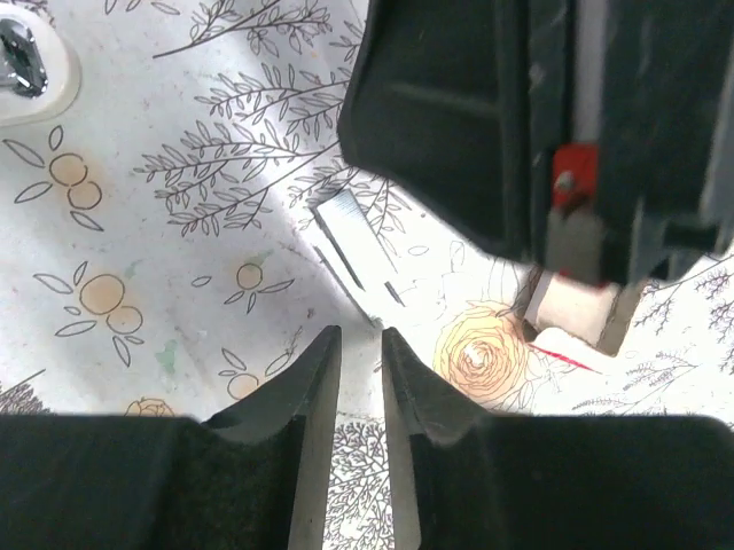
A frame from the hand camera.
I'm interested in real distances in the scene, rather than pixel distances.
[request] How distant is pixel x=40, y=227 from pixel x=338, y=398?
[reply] About 10.5 centimeters, straight-line.
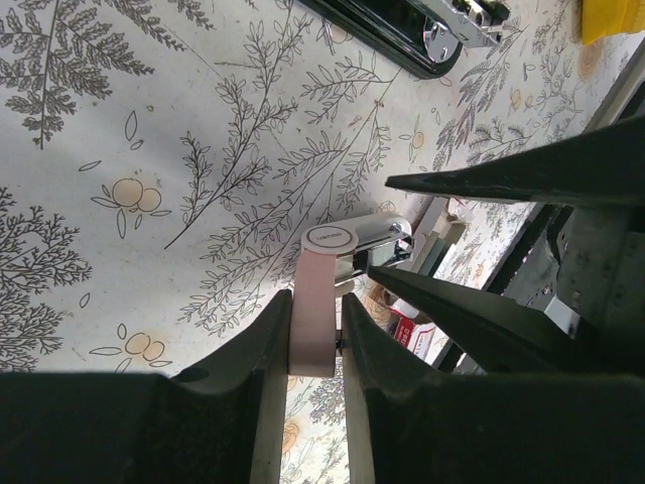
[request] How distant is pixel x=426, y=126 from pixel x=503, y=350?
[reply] About 13.6 centimeters, straight-line.
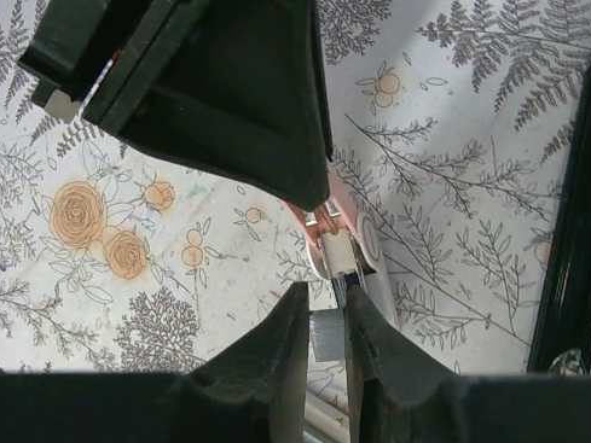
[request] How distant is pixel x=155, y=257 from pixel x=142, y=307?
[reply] About 3.0 centimeters, straight-line.
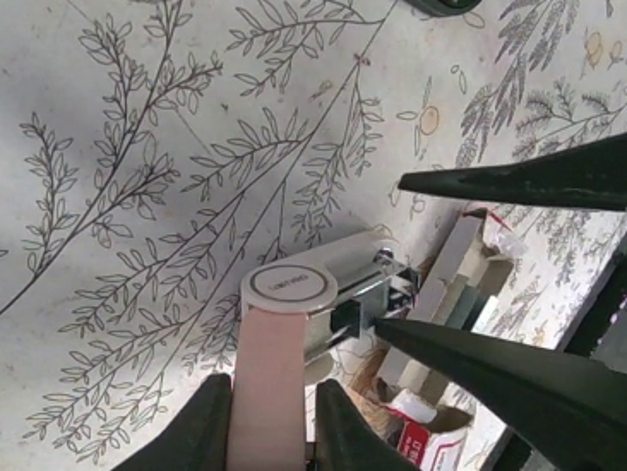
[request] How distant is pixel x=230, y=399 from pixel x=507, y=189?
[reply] About 8.3 centimeters, straight-line.
